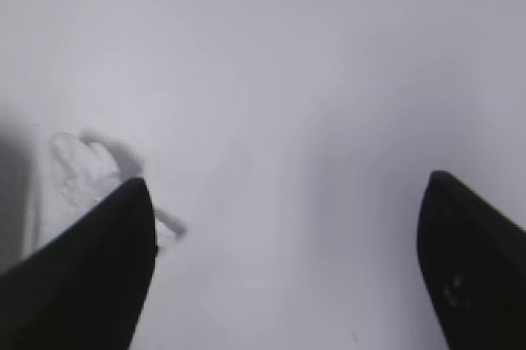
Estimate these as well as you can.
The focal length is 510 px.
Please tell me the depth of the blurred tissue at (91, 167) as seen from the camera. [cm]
about 33.1 centimeters
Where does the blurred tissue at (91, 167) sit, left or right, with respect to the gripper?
left
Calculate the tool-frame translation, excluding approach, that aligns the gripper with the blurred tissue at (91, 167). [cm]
left 12.6 centimeters and down 9.7 centimeters
